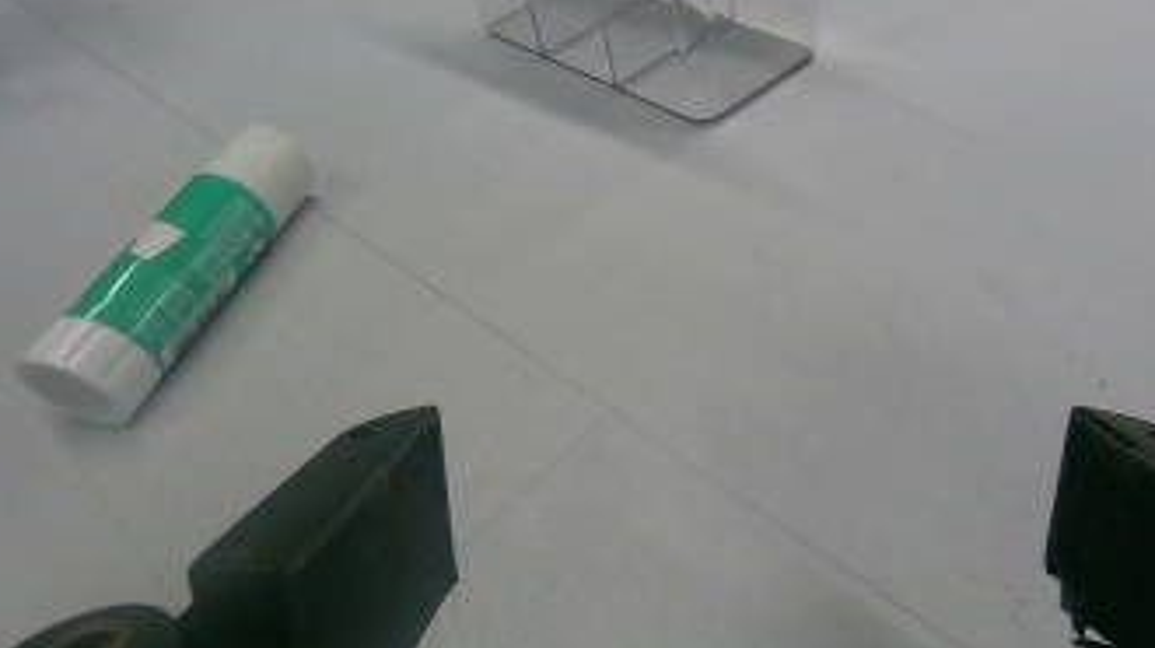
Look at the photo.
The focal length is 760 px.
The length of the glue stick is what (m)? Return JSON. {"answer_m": 0.097}
